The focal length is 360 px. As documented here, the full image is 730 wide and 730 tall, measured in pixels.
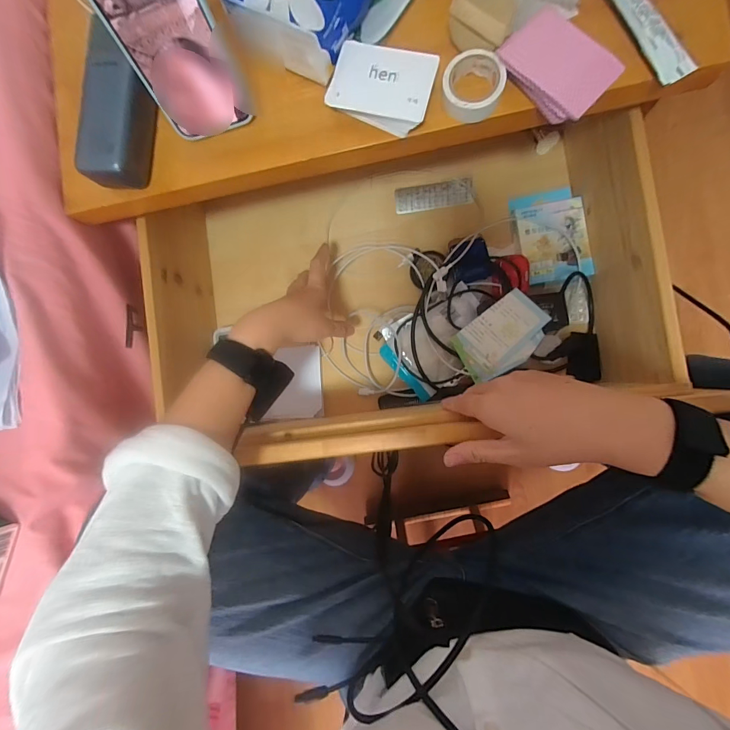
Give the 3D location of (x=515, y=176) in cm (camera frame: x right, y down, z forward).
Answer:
(22.4, -28.1, 53.4)

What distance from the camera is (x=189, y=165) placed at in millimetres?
374

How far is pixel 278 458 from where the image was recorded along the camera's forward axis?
36.9 centimetres

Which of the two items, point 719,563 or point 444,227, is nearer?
point 719,563

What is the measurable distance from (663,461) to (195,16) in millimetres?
471

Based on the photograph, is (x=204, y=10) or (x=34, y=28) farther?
(x=34, y=28)

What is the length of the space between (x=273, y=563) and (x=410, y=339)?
31.3cm

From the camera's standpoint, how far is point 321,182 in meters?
0.547

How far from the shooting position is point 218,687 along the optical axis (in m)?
0.494

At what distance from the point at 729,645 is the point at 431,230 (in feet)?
1.763

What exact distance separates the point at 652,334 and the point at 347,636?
46.4 centimetres

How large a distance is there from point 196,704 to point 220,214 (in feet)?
1.888

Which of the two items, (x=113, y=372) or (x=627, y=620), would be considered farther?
(x=113, y=372)

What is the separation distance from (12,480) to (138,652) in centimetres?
25.5

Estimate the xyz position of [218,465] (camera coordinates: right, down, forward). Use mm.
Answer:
(-122, 83, 298)

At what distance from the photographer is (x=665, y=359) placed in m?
0.358

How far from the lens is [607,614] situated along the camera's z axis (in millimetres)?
352

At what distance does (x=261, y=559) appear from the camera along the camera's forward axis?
1.242 feet

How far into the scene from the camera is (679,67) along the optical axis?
11.67 inches

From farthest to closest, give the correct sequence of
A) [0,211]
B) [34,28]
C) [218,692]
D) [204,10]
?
[218,692]
[34,28]
[0,211]
[204,10]

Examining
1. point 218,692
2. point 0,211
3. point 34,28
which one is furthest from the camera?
point 218,692

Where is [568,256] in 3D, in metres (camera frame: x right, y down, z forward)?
(0.267, -0.142, 0.471)

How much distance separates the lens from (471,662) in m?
0.271
